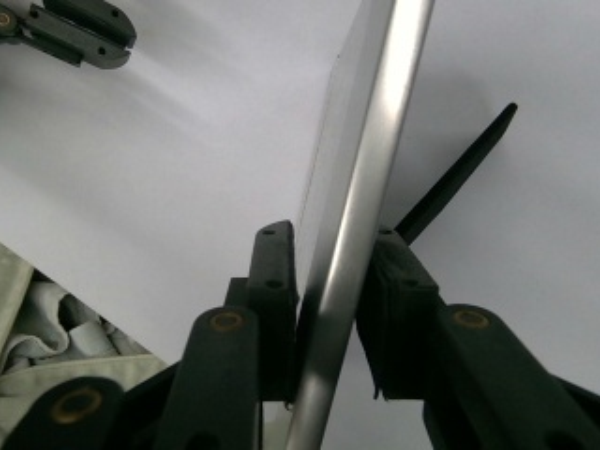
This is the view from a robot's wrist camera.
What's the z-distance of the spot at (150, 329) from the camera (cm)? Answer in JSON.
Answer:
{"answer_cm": 25.1}
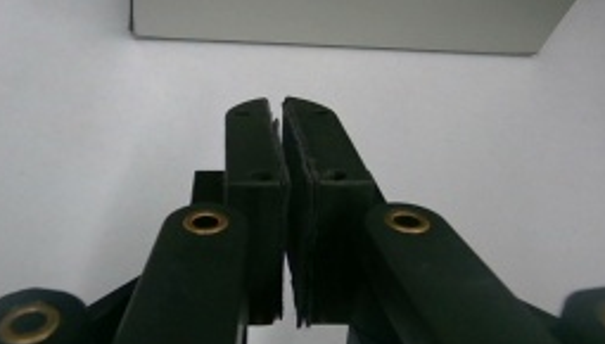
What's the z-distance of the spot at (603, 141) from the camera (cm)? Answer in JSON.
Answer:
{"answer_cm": 20.7}
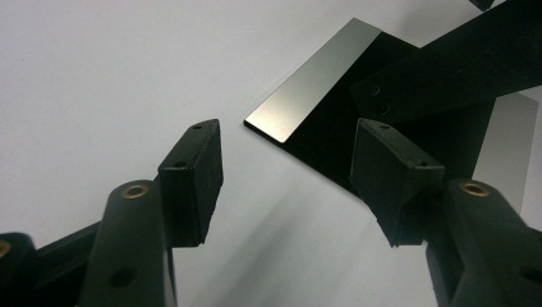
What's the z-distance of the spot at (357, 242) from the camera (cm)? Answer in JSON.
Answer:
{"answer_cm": 14.0}
